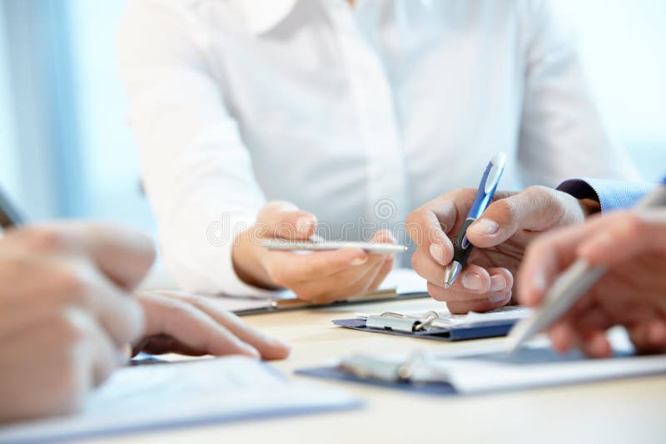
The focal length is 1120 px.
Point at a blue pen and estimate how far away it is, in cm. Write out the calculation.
Location: (474, 215)
Endpoints: (445, 287), (500, 152)
Apparent size = sqrt((500 - 445)^2 + (287 - 152)^2) = 146 px
Actual size ≈ 15.3 cm
Depth = focal length * actual size / apparent size = 1120 * 15.3 / 146 = 117.4 cm
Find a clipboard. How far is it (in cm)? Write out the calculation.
Location: (439, 324)
Endpoints: (333, 323), (528, 314)
Apparent size = sqrt((528 - 333)^2 + (323 - 314)^2) = 195 px
Actual size ≈ 18.0 cm
Depth = focal length * actual size / apparent size = 1120 * 18.0 / 195 = 103.4 cm
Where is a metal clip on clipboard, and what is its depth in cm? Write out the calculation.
Location: (395, 369)
Endpoints: (338, 365), (447, 374)
Apparent size = sqrt((447 - 338)^2 + (374 - 365)^2) = 109 px
Actual size ≈ 8.0 cm
Depth = focal length * actual size / apparent size = 1120 * 8.0 / 109 = 82.2 cm
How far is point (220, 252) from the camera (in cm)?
150.8
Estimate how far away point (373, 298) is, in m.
1.346
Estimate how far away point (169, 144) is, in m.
1.682
